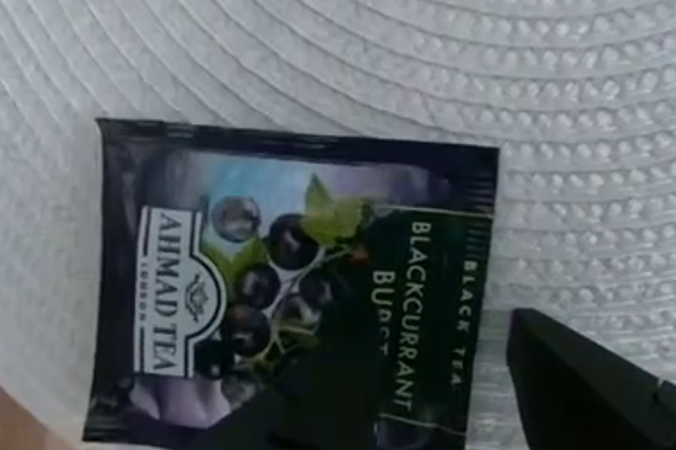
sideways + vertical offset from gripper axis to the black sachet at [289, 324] 29mm to the left, 8mm up.
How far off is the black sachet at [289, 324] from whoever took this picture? About 94mm.
